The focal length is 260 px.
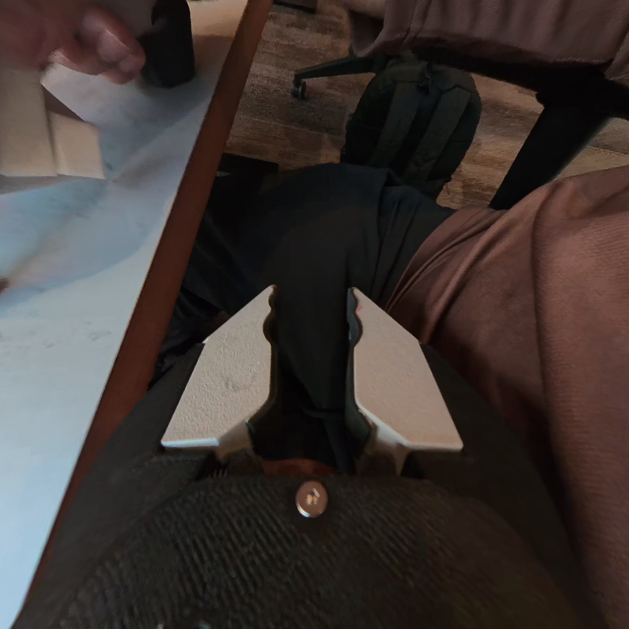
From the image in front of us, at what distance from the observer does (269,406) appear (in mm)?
72

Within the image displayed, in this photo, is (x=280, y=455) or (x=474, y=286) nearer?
(x=474, y=286)

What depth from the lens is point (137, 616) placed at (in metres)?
0.038

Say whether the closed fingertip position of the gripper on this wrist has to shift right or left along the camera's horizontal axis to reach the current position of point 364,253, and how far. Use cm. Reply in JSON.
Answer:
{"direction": "right", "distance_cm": 4.3}

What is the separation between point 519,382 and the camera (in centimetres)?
10.8

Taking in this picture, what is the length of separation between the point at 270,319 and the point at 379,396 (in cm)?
5.2

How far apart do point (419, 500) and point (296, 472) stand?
0.116 ft

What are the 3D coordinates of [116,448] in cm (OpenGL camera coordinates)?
(-4.6, -3.1, -6.2)

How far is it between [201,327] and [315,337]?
0.350m

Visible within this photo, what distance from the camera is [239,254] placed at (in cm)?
24.2

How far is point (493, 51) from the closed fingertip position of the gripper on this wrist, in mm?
198

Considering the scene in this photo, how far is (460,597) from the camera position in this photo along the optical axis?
39mm

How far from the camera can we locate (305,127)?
1029mm

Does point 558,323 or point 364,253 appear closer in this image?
point 558,323

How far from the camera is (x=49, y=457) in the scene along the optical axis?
9.0 centimetres

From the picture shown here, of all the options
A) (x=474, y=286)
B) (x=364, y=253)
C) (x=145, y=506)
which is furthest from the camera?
(x=364, y=253)

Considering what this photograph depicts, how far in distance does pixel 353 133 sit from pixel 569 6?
1.976ft

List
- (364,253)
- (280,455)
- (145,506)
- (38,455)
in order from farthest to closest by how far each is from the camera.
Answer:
(364,253)
(280,455)
(38,455)
(145,506)

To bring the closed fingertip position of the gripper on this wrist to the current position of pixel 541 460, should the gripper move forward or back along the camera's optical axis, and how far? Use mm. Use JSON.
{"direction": "back", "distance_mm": 60}

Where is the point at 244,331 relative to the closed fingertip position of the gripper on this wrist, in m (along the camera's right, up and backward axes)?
(-0.026, -0.021, 0.054)

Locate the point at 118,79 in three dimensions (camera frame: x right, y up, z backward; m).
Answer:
(-0.094, 0.113, -0.127)

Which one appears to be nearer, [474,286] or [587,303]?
[587,303]

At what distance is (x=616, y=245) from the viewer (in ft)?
0.325

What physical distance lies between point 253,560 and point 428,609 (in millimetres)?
27

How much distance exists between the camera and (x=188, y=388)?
7.7 centimetres

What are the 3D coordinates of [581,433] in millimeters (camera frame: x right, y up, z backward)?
(82, -37, -81)

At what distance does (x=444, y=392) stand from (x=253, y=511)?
57 mm
